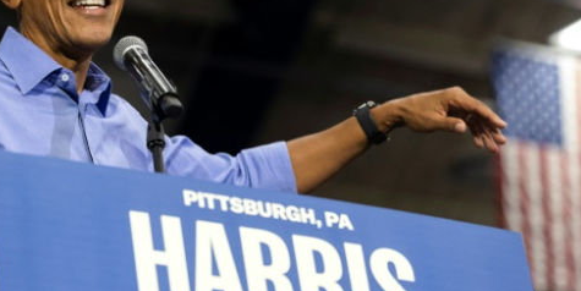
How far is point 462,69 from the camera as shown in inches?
683

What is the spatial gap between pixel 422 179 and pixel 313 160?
15229 millimetres

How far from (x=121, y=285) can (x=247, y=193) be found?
0.28 m

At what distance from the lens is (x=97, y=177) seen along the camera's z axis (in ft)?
8.68

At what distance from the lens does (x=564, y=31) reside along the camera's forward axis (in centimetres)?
1643

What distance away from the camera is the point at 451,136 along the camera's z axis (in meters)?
18.9

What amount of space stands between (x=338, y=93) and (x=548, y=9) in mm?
1708

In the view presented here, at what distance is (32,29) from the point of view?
3.97 meters

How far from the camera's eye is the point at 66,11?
384 cm

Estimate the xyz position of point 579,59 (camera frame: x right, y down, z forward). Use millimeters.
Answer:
(1462, -437, 13337)

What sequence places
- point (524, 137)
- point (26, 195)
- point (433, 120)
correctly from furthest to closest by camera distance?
point (524, 137) > point (433, 120) > point (26, 195)

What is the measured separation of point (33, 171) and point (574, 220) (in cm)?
1026

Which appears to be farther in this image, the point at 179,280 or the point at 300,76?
the point at 300,76

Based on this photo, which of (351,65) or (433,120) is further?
(351,65)

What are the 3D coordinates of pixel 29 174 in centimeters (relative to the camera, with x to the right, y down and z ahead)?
(-26, 3, 259)

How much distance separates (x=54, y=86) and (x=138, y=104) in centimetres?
1208

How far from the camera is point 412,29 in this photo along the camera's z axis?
1677 centimetres

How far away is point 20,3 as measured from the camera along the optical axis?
4039 millimetres

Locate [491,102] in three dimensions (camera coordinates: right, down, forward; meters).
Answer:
(1.34, -0.29, 17.64)

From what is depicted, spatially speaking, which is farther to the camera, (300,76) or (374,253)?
(300,76)

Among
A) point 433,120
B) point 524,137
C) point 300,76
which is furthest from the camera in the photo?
point 300,76

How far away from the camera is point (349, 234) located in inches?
113

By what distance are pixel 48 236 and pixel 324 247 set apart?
389mm
